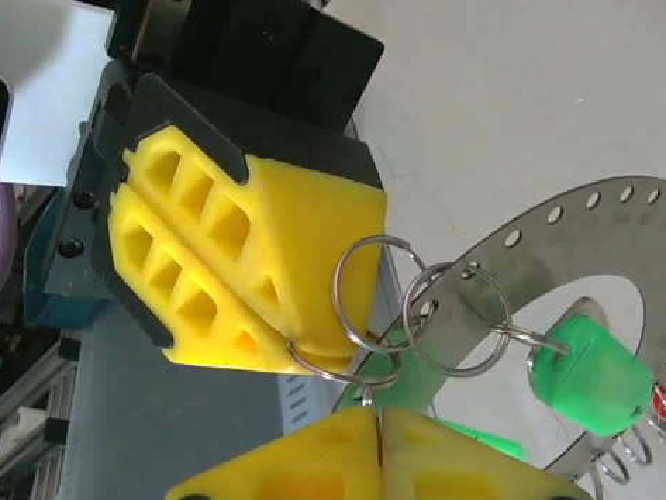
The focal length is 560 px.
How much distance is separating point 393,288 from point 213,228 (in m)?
0.287

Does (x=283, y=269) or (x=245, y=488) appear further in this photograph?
(x=283, y=269)

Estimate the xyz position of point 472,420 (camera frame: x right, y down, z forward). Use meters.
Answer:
(0.079, 0.096, 0.310)

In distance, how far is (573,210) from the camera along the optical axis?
115 mm

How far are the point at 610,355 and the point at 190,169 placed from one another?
104mm

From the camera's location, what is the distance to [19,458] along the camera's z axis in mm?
733

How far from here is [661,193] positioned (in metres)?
0.124

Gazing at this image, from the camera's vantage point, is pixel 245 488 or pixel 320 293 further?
pixel 320 293

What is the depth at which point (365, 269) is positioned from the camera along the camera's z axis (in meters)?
0.113

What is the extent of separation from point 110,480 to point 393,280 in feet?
1.280

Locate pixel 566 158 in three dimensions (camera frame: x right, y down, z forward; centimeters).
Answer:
(14.2, -5.6, 32.5)

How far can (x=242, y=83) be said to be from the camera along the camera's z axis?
15.2 centimetres

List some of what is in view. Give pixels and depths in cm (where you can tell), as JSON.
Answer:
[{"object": "small wire rings", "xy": [366, 288]}, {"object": "keyring", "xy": [601, 217]}, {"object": "green tag", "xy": [587, 375], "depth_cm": 12.7}]

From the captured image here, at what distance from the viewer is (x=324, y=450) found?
0.076 m

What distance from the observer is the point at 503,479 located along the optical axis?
0.067 metres

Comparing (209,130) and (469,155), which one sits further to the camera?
(469,155)

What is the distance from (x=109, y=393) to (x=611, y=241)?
64.7 centimetres

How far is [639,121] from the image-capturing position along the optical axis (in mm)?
298
